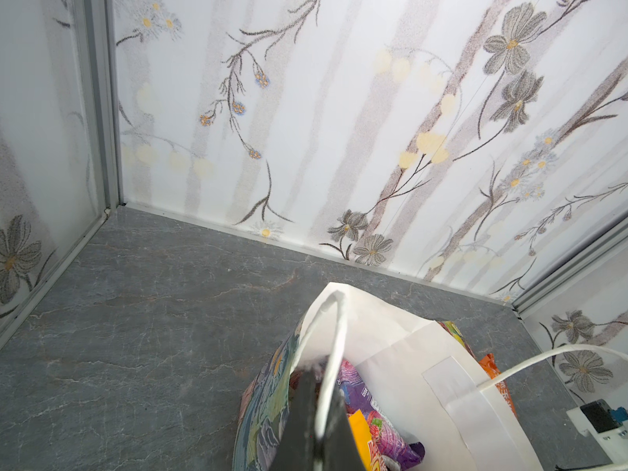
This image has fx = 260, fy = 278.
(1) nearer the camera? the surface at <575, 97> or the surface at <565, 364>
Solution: surface at <575, 97>
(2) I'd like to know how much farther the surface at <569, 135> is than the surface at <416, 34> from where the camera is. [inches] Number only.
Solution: 4.9
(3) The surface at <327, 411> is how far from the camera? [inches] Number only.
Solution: 2.8
